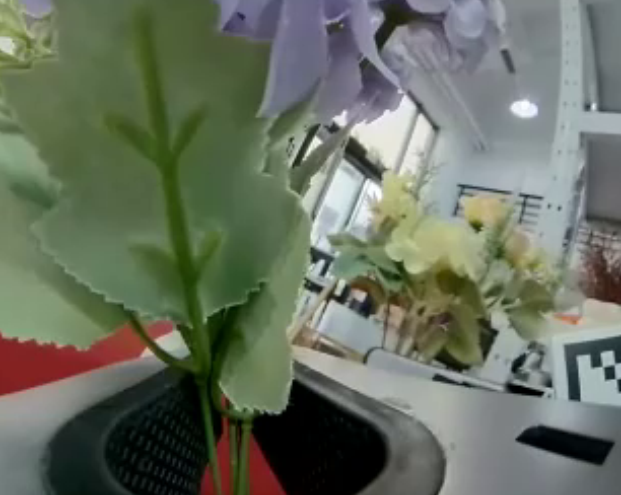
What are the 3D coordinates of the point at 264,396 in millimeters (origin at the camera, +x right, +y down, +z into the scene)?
(-11, 40, 79)

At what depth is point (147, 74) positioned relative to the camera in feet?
0.158

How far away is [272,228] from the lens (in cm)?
7.2

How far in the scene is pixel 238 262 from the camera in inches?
2.84

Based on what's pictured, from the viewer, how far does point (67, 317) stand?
6.6cm

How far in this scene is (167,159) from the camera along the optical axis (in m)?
0.057

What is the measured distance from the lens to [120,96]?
4.8cm

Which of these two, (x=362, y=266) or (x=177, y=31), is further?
(x=362, y=266)

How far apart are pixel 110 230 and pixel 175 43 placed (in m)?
0.044

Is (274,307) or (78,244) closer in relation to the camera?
(78,244)

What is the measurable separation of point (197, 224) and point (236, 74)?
1.35 inches

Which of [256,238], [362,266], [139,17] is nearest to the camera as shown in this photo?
[139,17]

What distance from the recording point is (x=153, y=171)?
0.057 meters

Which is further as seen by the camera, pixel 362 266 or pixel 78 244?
pixel 362 266

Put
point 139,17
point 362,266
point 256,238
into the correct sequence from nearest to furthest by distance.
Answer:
point 139,17, point 256,238, point 362,266

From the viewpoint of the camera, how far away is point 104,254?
6.0 cm

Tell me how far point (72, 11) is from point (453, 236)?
0.277 m

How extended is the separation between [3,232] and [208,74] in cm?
6.6

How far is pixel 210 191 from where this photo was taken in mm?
63

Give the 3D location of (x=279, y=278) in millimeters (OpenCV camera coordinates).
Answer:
(-8, 8, 80)

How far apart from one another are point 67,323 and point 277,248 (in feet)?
0.200

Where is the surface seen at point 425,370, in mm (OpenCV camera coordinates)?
(83, 88, 220)

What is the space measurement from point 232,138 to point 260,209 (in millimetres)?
18
